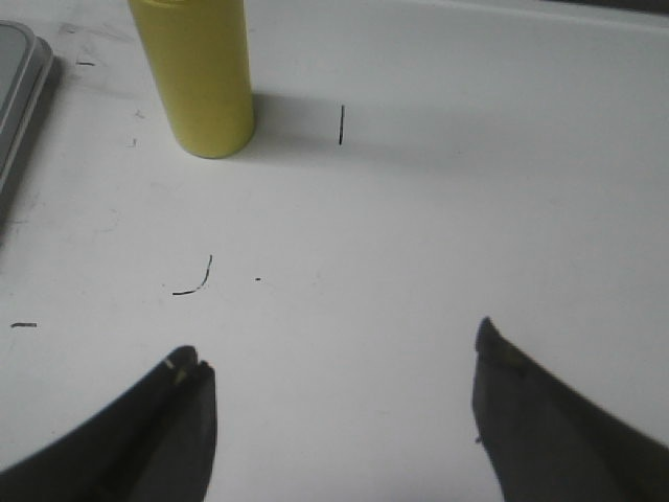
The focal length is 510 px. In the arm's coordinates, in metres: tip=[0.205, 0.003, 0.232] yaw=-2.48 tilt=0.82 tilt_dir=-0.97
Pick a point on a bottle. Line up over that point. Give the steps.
Bottle: pixel (193, 39)
Going straight down, the gripper lands at: (321, 454)
Error right in the image ≈ -0.072 m
Error up in the image ≈ 0.203 m
Image right, in the arm's axes = (cos(yaw), sin(yaw)) = (cos(-2.48), sin(-2.48)) = (-0.789, -0.614)
Image up, in the arm's axes = (-sin(yaw), cos(yaw)) = (0.614, -0.789)
Move = error right * image right + error up * image up = -0.072 * (-0.789, -0.614) + 0.203 * (0.614, -0.789) = (0.181, -0.116) m
Goal = tip + move = (0.205, 0.003) + (0.181, -0.116) = (0.386, -0.113) m
Length of the move = sqrt(0.181^2 + (-0.116)^2) = 0.215 m
Lined up before moving (within 0.02 m)? 0.215 >= 0.02, so no
